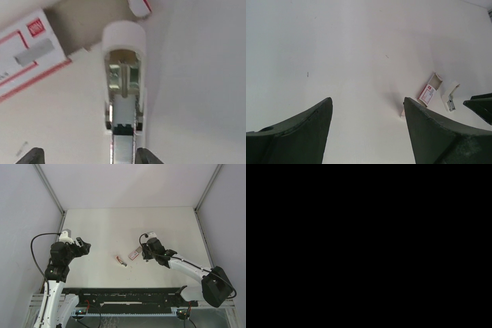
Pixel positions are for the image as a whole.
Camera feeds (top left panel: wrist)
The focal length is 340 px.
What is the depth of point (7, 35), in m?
0.221
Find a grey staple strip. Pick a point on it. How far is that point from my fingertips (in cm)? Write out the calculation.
Where the fingertips would meet: pixel (89, 154), depth ≈ 14.9 cm
Grey staple strip: pixel (36, 52), depth ≈ 21.8 cm
Forward = object depth - fingertip depth = 21.8 - 14.9 = 6.9 cm
Right of the fingertips ≈ -3.5 cm
Down from the fingertips ≈ -5.8 cm
Total distance = √(forward² + right² + down²) = √(6.9² + (-3.5)² + (-5.8)²) = 9.7 cm
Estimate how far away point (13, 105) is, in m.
0.238
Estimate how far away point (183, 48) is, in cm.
22.1
